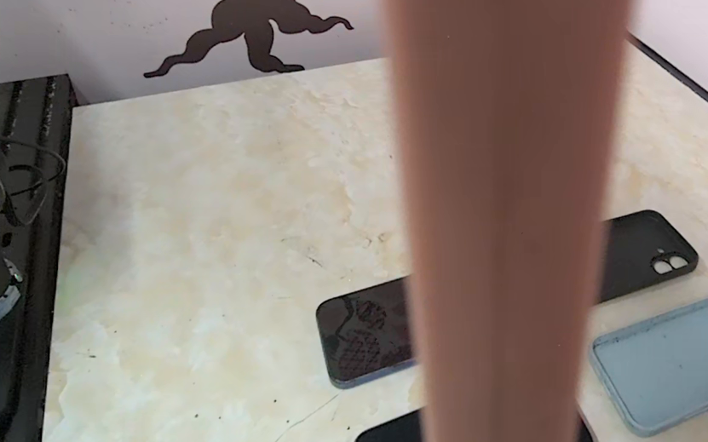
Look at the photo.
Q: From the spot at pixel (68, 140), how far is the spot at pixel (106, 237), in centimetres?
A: Estimated: 15.8 cm.
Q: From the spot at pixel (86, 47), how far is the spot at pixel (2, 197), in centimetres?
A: Estimated: 35.3 cm.
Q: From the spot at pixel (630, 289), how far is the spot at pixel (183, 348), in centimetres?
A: Estimated: 34.6 cm.
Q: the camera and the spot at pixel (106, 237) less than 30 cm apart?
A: No.
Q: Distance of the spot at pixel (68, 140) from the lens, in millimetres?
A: It's roughly 654 mm from the lens.
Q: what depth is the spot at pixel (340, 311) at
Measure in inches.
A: 18.3 in, roughly.
